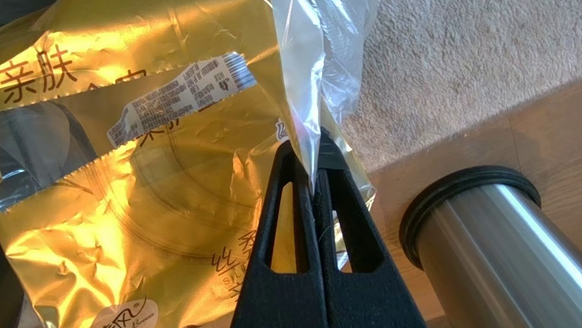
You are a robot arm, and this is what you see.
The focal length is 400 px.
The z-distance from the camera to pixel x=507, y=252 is 526 mm.
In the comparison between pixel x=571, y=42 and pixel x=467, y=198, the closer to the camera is pixel x=571, y=42.
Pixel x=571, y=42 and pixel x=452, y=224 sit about 286 mm from each other.
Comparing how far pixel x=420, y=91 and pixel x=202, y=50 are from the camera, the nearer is pixel x=202, y=50.
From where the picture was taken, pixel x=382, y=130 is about 565 mm away.
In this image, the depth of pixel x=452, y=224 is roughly 608 mm.
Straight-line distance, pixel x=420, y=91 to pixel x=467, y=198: 193 mm.
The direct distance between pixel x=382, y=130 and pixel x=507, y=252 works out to 227 mm.
